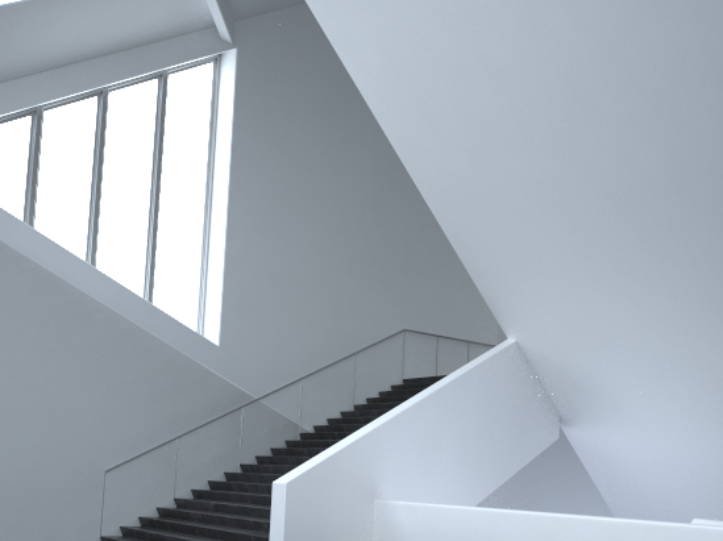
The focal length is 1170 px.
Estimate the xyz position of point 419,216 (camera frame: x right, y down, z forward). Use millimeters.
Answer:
(1305, -1210, 26487)

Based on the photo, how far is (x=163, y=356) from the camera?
21.0 m

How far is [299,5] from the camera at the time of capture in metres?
24.3

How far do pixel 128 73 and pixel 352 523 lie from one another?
9961mm

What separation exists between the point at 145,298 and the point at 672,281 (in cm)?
1091

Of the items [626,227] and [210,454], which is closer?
[626,227]

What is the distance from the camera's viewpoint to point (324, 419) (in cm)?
2378

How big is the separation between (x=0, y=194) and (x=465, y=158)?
28.3 ft

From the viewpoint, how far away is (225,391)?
72.1 feet

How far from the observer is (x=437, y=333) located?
2659 centimetres

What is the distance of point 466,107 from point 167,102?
31.5ft

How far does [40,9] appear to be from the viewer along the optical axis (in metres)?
18.1

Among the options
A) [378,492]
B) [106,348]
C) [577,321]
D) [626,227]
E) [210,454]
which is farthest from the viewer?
[210,454]

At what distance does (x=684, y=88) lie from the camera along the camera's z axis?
35.8ft

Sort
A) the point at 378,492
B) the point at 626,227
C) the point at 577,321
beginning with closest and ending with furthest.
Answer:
the point at 626,227, the point at 378,492, the point at 577,321

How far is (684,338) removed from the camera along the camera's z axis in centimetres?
1461

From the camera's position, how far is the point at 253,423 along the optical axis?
22.4 metres

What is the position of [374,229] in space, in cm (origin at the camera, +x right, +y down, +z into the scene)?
(28, -88, 2537)

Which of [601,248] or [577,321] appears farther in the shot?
[577,321]

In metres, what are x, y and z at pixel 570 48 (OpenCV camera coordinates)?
(2.07, -2.20, 11.76)

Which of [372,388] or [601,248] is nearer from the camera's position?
[601,248]

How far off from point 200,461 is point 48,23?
26.9ft

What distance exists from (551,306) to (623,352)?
1273 millimetres
